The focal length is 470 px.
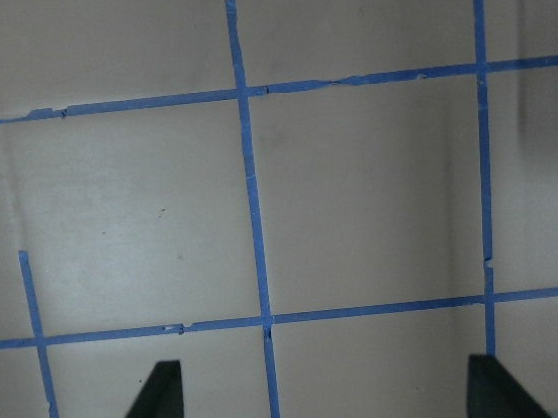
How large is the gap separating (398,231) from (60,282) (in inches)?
14.22

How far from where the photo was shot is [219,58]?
458 mm

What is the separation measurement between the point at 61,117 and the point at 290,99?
0.23 metres

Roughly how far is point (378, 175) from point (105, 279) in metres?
0.31

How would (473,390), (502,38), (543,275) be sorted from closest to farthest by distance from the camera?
(473,390), (502,38), (543,275)

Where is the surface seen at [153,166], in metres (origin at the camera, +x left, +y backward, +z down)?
(0.128, -0.479, -0.044)

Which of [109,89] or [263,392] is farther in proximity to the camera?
[263,392]

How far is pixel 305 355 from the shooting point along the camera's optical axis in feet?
1.68

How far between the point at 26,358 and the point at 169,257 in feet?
0.65

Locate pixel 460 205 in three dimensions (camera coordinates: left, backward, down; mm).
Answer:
(-188, -480, -4)

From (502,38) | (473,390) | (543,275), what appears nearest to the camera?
(473,390)

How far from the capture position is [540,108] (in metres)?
0.46

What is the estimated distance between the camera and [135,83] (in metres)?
0.46

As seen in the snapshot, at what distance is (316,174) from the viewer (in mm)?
477

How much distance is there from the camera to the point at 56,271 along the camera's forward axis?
1.643 feet

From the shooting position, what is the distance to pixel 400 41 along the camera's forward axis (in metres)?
0.45

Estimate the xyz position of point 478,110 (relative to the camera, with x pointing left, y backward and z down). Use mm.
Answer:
(-200, -462, -99)

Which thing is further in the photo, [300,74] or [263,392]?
[263,392]

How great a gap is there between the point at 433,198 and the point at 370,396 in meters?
0.23

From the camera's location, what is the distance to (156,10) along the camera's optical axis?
451 mm

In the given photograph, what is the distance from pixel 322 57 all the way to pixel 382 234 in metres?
0.19

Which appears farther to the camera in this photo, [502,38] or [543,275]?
[543,275]

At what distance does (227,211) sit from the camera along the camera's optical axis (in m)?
0.49
